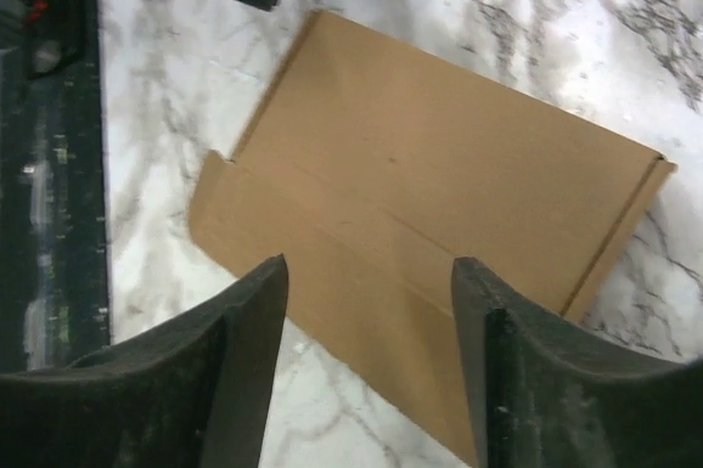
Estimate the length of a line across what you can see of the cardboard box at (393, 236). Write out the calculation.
Actual size ~ 13.4 cm
Endpoints: (319, 340), (503, 86)
Apparent size = sqrt((503 - 319)**2 + (340 - 86)**2) = 314 px
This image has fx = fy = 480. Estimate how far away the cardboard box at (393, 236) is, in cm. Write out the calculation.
Distance = focal length * actual size / apparent size = 480 * 13.4 / 314 = 20.5 cm
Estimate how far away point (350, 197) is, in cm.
21.4
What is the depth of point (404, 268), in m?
0.198
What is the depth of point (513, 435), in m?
0.082
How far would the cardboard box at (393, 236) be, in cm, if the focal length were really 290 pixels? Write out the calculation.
Distance = focal length * actual size / apparent size = 290 * 13.4 / 314 = 12.4 cm
